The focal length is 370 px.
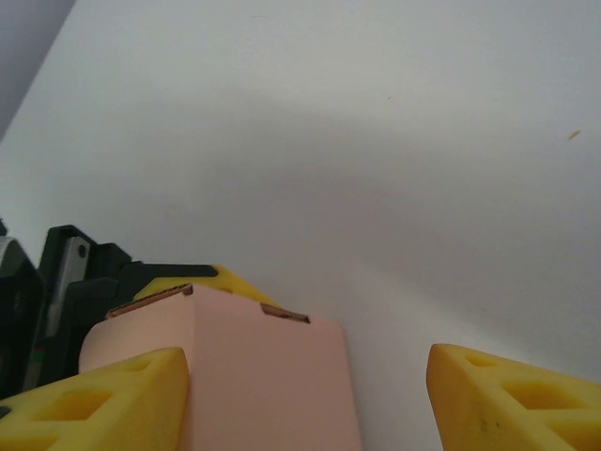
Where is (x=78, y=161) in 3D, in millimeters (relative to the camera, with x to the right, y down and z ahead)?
(-223, -63, 362)

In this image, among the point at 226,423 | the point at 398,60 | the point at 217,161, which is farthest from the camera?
the point at 217,161

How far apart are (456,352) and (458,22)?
7.73 inches

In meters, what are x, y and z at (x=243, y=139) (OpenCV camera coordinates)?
(-0.042, -0.060, 0.260)

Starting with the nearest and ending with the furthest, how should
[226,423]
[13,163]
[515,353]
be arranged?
[226,423] < [515,353] < [13,163]

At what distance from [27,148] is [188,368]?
0.458 metres

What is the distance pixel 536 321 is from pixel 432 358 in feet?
0.283

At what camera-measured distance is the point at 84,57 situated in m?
0.423

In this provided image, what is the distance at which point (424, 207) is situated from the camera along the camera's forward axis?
185 mm

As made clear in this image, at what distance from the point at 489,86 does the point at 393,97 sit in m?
0.050

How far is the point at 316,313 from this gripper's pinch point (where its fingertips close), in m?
0.103

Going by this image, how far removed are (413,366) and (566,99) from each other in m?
0.142

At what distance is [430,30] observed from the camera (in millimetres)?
213

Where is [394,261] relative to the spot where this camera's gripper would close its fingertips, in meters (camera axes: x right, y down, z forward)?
(0.045, -0.017, 0.091)

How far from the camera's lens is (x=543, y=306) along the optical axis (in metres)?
0.150

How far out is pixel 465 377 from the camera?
74 millimetres

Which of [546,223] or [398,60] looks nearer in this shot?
[546,223]

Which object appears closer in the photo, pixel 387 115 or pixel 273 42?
pixel 387 115

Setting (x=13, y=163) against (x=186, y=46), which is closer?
(x=186, y=46)

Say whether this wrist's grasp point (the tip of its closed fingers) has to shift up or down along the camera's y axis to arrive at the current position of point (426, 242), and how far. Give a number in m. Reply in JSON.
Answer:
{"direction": "up", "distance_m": 0.027}

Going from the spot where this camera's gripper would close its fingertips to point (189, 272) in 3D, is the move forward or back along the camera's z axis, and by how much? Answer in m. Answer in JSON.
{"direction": "forward", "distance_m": 0.083}

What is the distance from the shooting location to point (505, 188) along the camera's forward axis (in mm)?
169

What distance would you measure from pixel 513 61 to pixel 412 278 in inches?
4.79

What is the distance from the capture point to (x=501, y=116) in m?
0.179

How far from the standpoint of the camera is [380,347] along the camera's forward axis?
0.176m

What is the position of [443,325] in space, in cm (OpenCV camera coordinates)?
(6.4, 4.6, 16.5)

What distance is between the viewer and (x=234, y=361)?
4.47 inches
